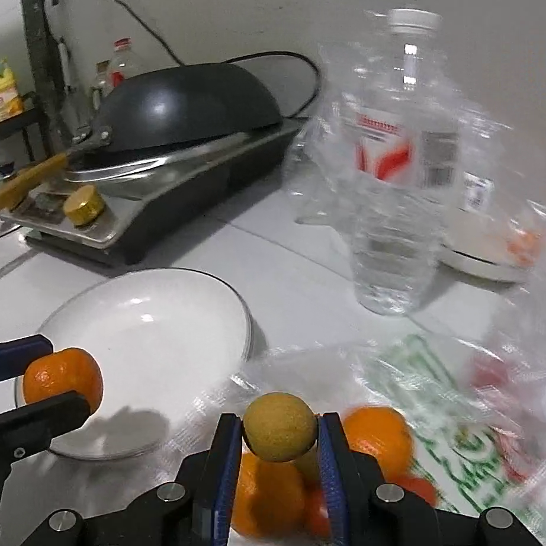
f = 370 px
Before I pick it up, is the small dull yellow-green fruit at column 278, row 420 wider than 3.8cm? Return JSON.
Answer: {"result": false}
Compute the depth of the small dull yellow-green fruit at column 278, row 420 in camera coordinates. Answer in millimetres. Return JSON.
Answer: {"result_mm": 113}
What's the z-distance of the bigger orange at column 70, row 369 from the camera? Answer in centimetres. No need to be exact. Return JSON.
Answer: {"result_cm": 14}
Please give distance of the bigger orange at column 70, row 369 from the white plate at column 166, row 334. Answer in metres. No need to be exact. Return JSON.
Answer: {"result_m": 0.13}
